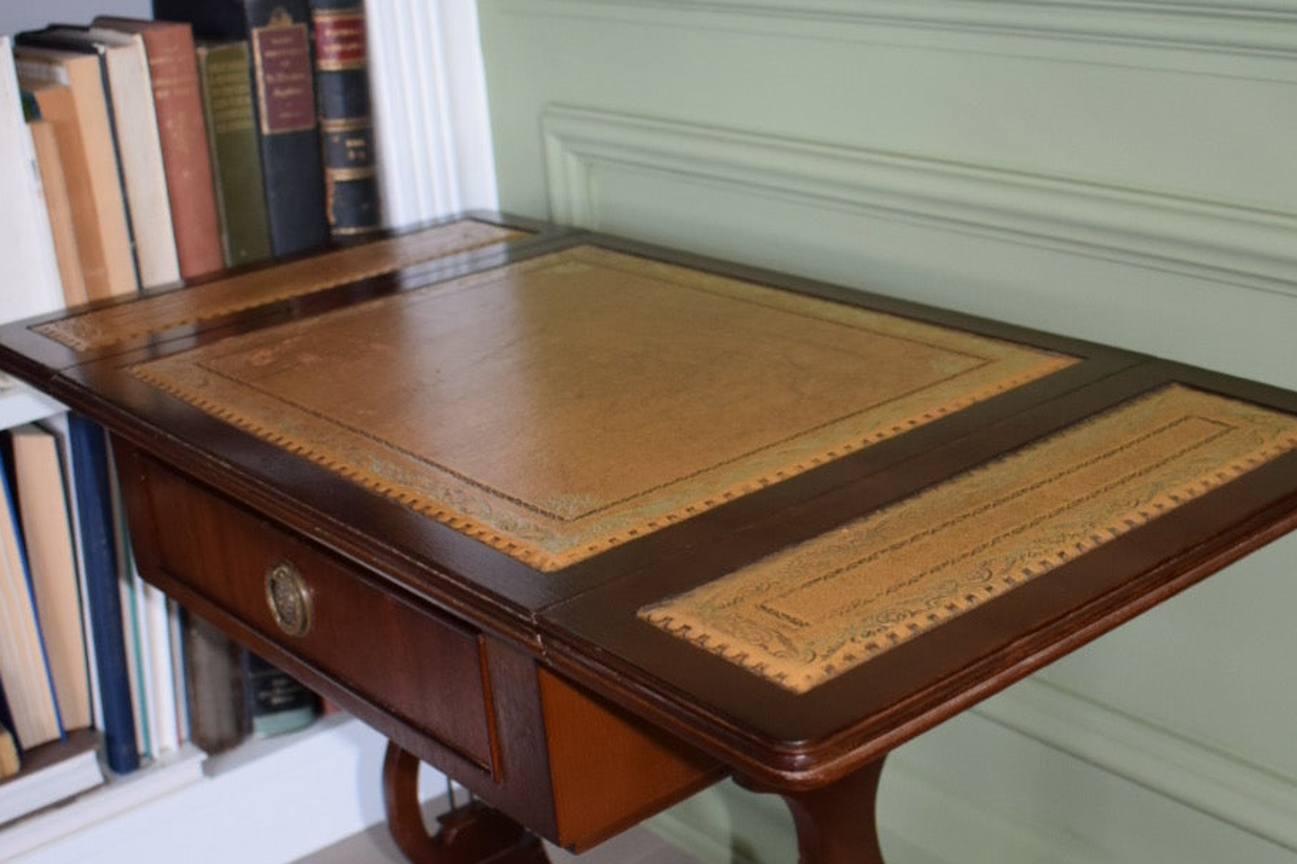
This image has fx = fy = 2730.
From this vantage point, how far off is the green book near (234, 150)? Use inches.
70.9 in
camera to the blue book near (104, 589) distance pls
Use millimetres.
1810 mm
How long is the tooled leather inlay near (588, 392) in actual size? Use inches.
19.6 in
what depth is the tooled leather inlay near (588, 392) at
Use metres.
1.444 m
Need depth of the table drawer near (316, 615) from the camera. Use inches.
55.8 in
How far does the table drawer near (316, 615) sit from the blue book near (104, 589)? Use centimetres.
44.0 cm
